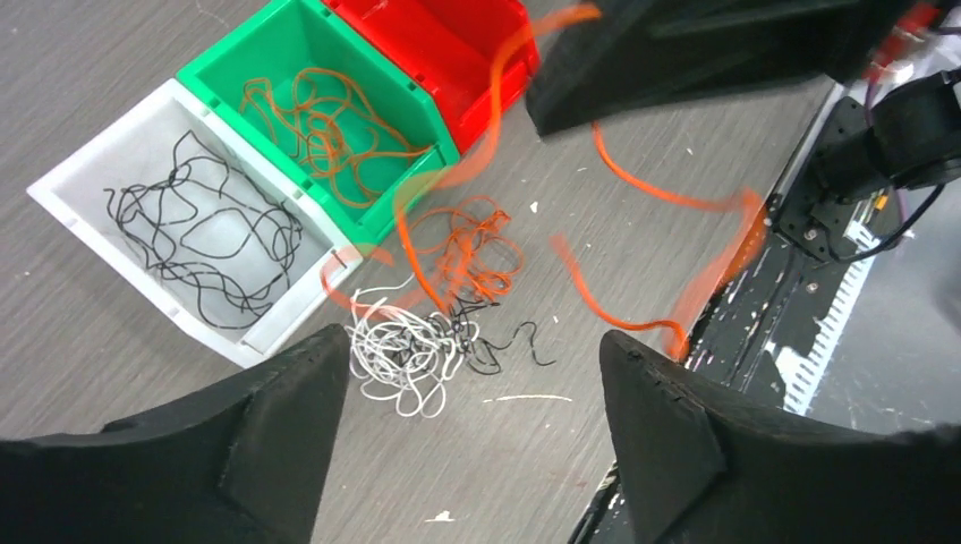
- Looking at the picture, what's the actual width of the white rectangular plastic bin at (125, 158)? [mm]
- roughly 119 millimetres
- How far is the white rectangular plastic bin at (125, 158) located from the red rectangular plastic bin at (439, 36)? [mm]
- Best guess: 292 millimetres.
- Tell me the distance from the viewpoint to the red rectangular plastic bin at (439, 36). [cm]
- About 47.7 centimetres from the camera.
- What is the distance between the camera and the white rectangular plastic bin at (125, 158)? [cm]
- The camera is 34.5 centimetres from the white rectangular plastic bin at (125, 158).
